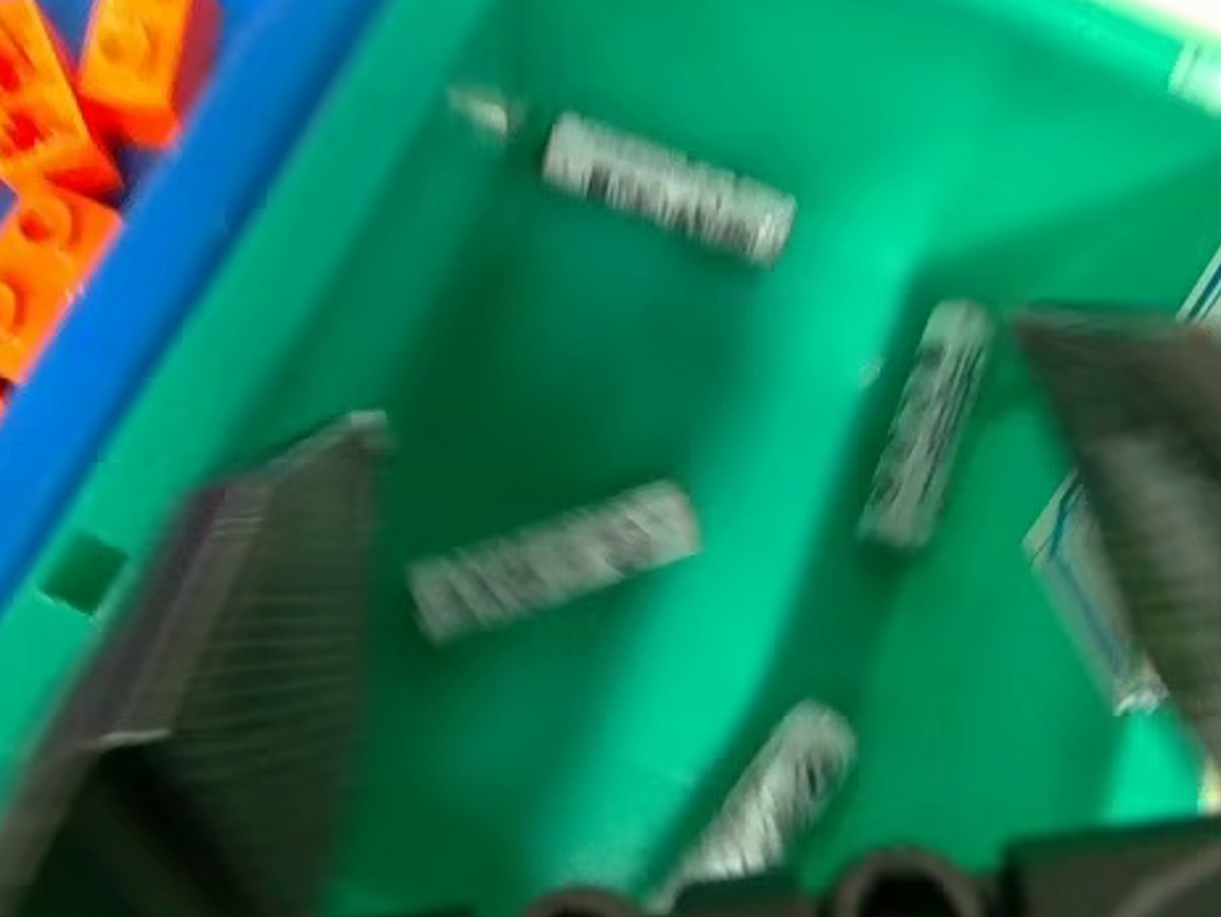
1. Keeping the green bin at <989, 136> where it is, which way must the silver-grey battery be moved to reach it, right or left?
right
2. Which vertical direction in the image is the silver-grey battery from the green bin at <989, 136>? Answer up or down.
down
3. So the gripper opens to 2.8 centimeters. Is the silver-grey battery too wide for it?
no
